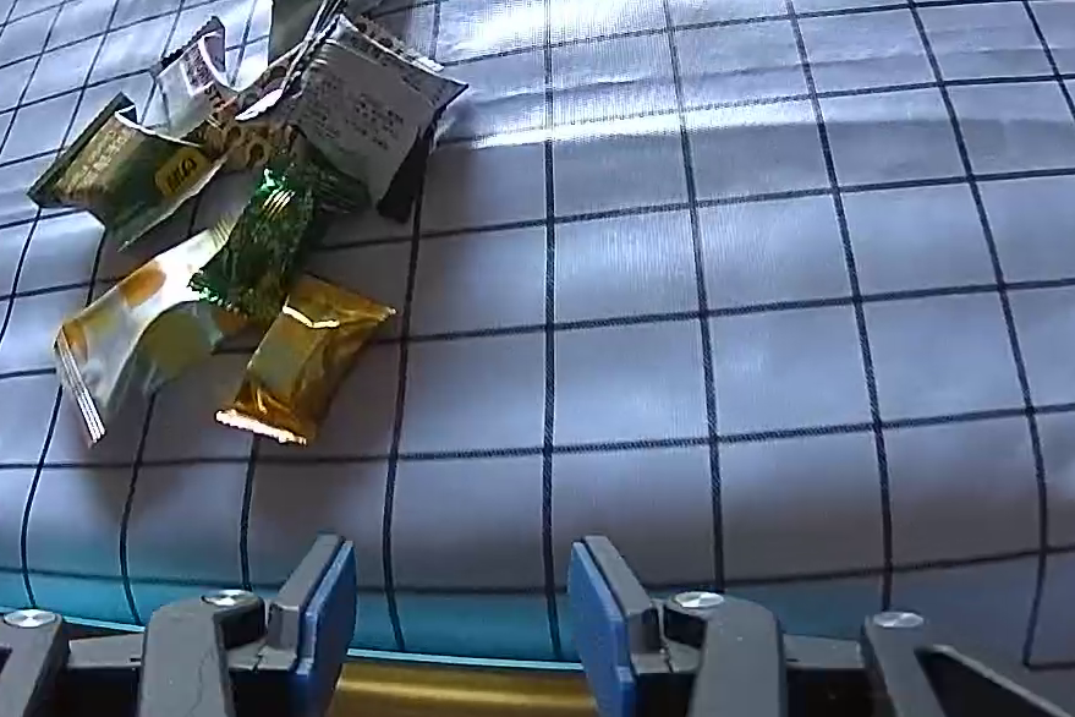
the gold packet est. width: 2.5 centimetres
the gold packet depth (from camera): 24.3 centimetres
viewer distance to the gold tray: 21.1 centimetres
